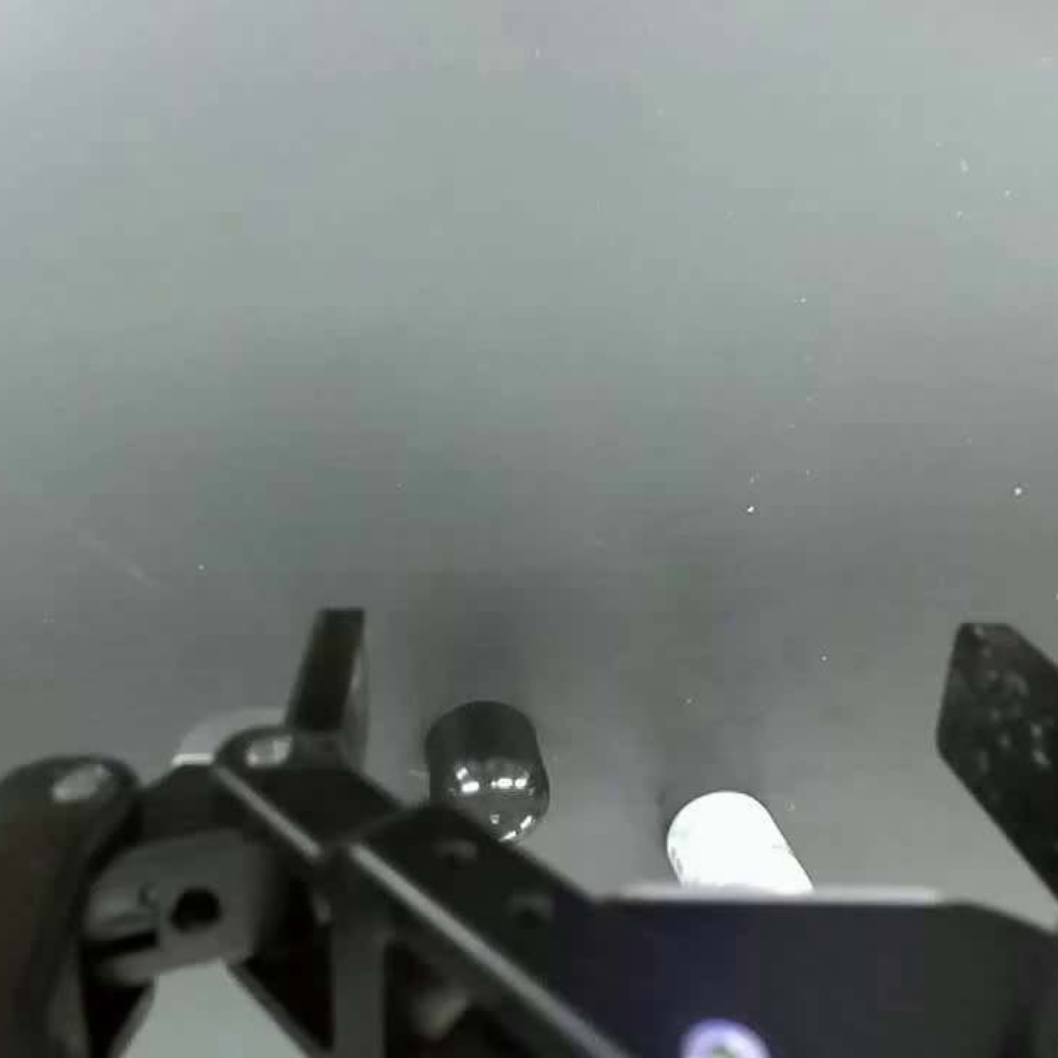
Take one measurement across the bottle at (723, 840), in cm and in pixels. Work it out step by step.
True size: about 5.7 cm
Endpoints: (666, 835), (789, 846)
Apparent size = sqrt((789 - 666)^2 + (846 - 835)^2) = 123 px
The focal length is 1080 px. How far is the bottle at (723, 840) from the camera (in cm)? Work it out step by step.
Depth = focal length * true size / apparent size = 1080 * 5.7 / 123 = 50.0 cm
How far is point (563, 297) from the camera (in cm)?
43.3
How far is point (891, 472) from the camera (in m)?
0.47
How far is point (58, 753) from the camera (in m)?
0.48
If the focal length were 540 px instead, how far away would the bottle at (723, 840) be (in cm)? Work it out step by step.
Depth = focal length * true size / apparent size = 540 * 5.7 / 123 = 25.0 cm
